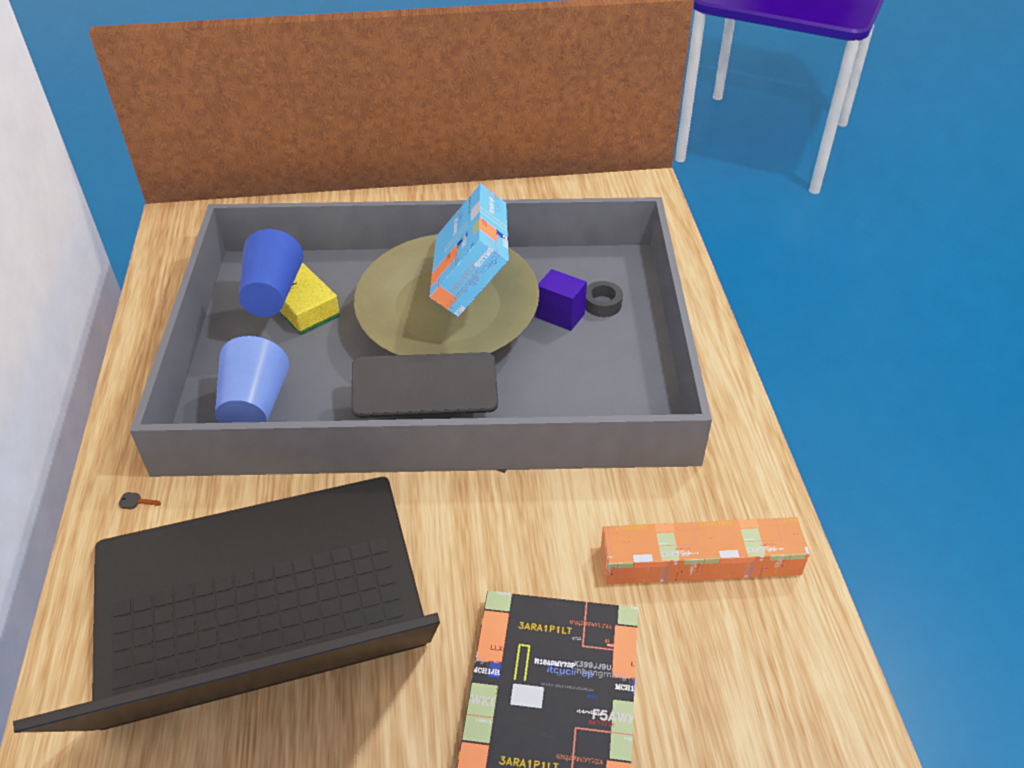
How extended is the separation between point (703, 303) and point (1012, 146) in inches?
79.39

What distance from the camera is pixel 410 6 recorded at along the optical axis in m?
3.416

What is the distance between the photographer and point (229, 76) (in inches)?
51.51

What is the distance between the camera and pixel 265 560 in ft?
3.104

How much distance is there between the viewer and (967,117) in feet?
9.398

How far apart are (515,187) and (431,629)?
826 mm

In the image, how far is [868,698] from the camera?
0.855 m

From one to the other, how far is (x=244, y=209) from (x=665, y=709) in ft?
2.698

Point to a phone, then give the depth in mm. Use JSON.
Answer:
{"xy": [424, 385], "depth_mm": 1060}

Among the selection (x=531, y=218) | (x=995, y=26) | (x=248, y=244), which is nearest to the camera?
(x=248, y=244)

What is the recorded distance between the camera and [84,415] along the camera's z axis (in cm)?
131.5

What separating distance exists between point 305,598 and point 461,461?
0.721ft

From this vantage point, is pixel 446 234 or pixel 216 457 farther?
pixel 446 234

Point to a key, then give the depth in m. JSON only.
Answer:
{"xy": [135, 500], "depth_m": 1.010}

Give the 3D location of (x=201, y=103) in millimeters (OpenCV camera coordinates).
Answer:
(-432, -390, 1332)

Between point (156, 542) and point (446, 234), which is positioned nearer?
point (156, 542)

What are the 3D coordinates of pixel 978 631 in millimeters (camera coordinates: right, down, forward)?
(811, 431, 1664)

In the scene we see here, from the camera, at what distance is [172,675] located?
860mm

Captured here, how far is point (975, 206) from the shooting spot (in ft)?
8.354
